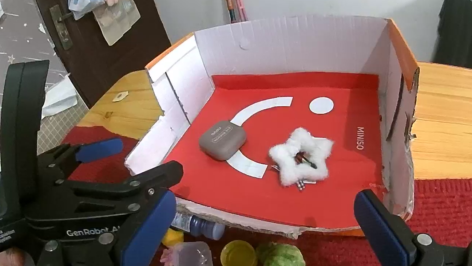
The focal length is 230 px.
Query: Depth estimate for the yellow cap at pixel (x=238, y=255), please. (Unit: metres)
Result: 0.166 m
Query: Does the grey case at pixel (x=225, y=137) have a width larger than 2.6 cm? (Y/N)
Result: Y
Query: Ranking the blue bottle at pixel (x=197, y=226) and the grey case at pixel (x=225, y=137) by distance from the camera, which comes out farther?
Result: the grey case
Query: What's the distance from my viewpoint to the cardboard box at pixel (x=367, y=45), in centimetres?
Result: 24.3 cm
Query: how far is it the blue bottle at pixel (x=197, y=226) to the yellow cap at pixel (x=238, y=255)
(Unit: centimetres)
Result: 4.5 cm
